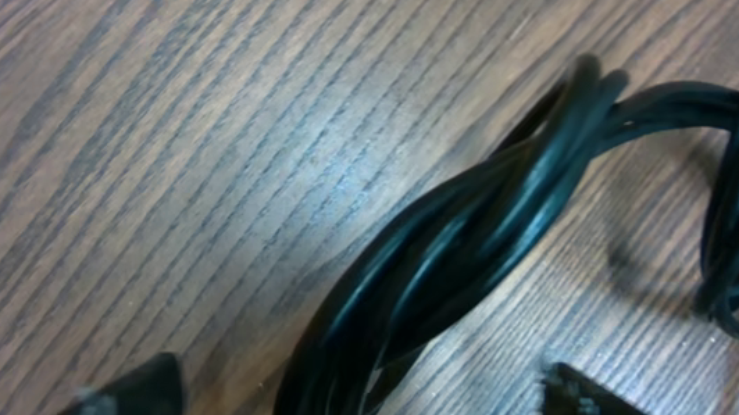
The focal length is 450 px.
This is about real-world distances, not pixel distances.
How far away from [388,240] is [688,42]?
147 mm

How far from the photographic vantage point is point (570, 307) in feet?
0.48

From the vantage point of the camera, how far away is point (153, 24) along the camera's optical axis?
15.0cm

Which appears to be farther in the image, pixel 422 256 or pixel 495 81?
pixel 495 81

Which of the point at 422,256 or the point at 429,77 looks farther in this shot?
the point at 429,77

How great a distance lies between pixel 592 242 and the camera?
0.15 meters

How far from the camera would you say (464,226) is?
87mm

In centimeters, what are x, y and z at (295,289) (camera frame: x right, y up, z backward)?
(-2.3, -2.6, -14.1)

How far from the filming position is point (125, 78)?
0.482 feet

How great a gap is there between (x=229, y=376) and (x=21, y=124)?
104 millimetres

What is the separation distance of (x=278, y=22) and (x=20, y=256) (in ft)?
0.36

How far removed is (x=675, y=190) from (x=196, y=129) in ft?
0.53

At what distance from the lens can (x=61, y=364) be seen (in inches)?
5.27

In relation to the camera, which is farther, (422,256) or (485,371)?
(485,371)

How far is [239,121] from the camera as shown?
0.484 feet

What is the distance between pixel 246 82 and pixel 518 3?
0.323 feet

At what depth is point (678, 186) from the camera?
155mm

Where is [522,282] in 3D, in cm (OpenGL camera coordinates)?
(5.0, -2.5, -14.6)

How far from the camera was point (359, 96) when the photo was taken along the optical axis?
0.15m

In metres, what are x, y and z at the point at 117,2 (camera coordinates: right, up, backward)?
(-0.084, 0.068, -0.150)

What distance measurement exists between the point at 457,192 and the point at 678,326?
11.1 centimetres
